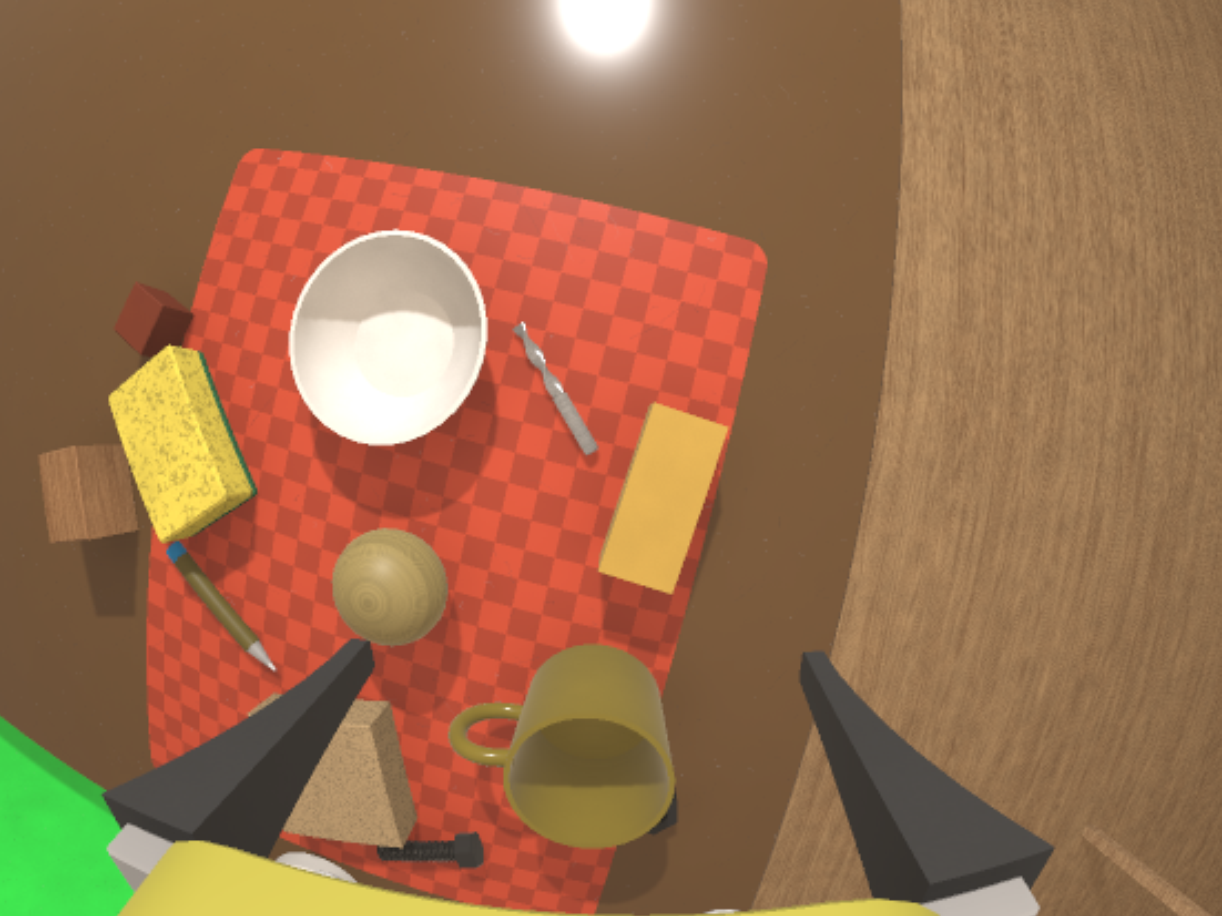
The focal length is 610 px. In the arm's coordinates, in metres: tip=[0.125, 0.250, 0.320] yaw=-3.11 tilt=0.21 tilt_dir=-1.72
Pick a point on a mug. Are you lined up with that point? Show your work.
Mug: pixel (582, 759)
Where the gripper would land: (604, 502)
Offset right in the image ≈ -0.015 m
Offset up in the image ≈ -0.167 m
Image right, in the arm's axes = (cos(yaw), sin(yaw)) = (cos(-3.11), sin(-3.11)) = (-1.000, -0.032)
Image up, in the arm's axes = (-sin(yaw), cos(yaw)) = (0.032, -1.000)
Move = offset right · image right + offset up · image up = -0.015 · (-1.000, -0.032) + (-0.167) · (0.032, -1.000) = (0.010, 0.167) m
Goal = tip + move = (0.125, 0.250) + (0.010, 0.167) = (0.135, 0.417) m
Length of the move = √(0.010² + 0.167²) = 0.167 m
Lined up (within 0.02 m)? 0.167 ≥ 0.02, so no
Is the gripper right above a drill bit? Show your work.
Drill bit: pixel (557, 393)
Where the gripper would land: (604, 502)
Offset right in the image ≈ -0.027 m
Offset up in the image ≈ 0.063 m
Image right, in the arm's axes = (cos(yaw), sin(yaw)) = (cos(-3.11), sin(-3.11)) = (-1.000, -0.032)
Image up, in the arm's axes = (-sin(yaw), cos(yaw)) = (0.032, -1.000)
Move = offset right · image right + offset up · image up = -0.027 · (-1.000, -0.032) + 0.063 · (0.032, -1.000) = (0.029, -0.062) m
Goal = tip + move = (0.125, 0.250) + (0.029, -0.062) = (0.154, 0.188) m
Length of the move = √(0.029² + (-0.062)²) = 0.068 m
Lined up (within 0.02 m)? 0.068 ≥ 0.02, so no
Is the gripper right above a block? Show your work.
Block: pixel (662, 497)
Where the gripper would land: (604, 502)
Offset right in the image ≈ 0.030 m
Offset up in the image ≈ 0.007 m
Image right, in the arm's axes = (cos(yaw), sin(yaw)) = (cos(-3.11), sin(-3.11)) = (-1.000, -0.032)
Image up, in the arm's axes = (-sin(yaw), cos(yaw)) = (0.032, -1.000)
Move = offset right · image right + offset up · image up = 0.030 · (-1.000, -0.032) + 0.007 · (0.032, -1.000) = (-0.030, -0.008) m
Goal = tip + move = (0.125, 0.250) + (-0.030, -0.008) = (0.095, 0.242) m
Length of the move = √((-0.030)² + (-0.008)²) = 0.031 m
Lined up (within 0.02 m)? 0.031 ≥ 0.02, so no
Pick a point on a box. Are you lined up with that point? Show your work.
Box: pixel (358, 784)
Where the gripper would land: (604, 502)
Offset right in the image ≈ -0.156 m
Offset up in the image ≈ -0.181 m
Image right, in the arm's axes = (cos(yaw), sin(yaw)) = (cos(-3.11), sin(-3.11)) = (-1.000, -0.032)
Image up, in the arm's axes = (-sin(yaw), cos(yaw)) = (0.032, -1.000)
Move = offset right · image right + offset up · image up = -0.156 · (-1.000, -0.032) + (-0.181) · (0.032, -1.000) = (0.150, 0.186) m
Goal = tip + move = (0.125, 0.250) + (0.150, 0.186) = (0.275, 0.436) m
Length of the move = √(0.150² + 0.186²) = 0.239 m
Lined up (within 0.02 m)? 0.239 ≥ 0.02, so no
